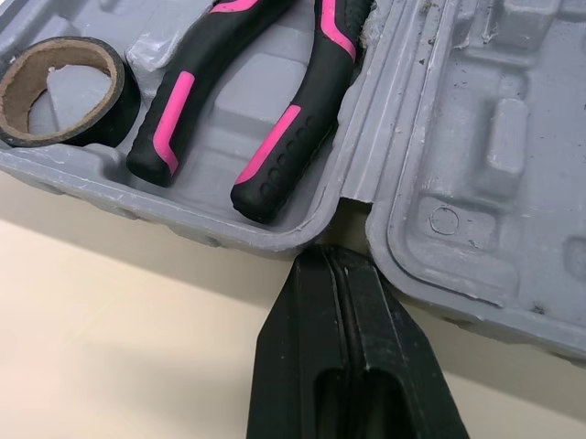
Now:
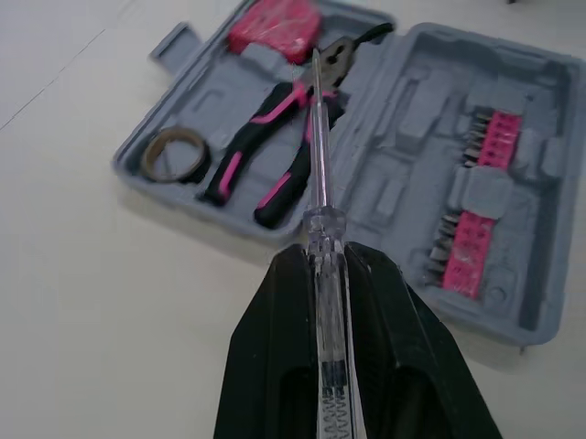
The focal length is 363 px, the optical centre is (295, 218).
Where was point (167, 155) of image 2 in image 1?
[50, 94]
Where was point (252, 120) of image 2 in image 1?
[213, 8]
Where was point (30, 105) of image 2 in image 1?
out of view
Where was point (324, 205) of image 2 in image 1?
moved
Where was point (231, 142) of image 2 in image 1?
[172, 54]
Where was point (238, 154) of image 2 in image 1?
[186, 76]
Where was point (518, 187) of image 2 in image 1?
out of view
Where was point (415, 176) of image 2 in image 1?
[537, 94]
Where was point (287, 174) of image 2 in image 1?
[293, 108]
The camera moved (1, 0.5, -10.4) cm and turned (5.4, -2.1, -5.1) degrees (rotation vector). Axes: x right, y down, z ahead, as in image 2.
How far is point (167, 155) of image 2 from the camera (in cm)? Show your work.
In image 1: (50, 94)
Lens distortion: small
Without the rotation = (50, 94) rotated by (-5.4, 2.1, 5.1) degrees = (85, 114)
Disparity in x = 85 - 167 = -82 px
Pixels from centre = 85 - 295 = -210 px
Depth = (focal length * move right - pixels from centre * move ahead) / disparity = (363 * 1 - (-210) * (-10.4)) / (-82) = (363 - 2184) / (-82) = -1821 / (-82) = 22.2 cm
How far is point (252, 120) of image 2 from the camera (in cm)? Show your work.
In image 1: (213, 8)
Lens distortion: small
Without the rotation = (213, 8) rotated by (-5.4, 2.1, 5.1) degrees = (247, 47)
Disparity in y = 47 - 120 = -73 px
Pixels from centre = 47 - 218 = -171 px
Depth = (focal length * move down - pixels from centre * move ahead) / disparity = (363 * 0.5 - (-171) * (-10.4)) / (-73) = (181.5 - 1778.4) / (-73) = -1596.9 / (-73) = 21.9 cm
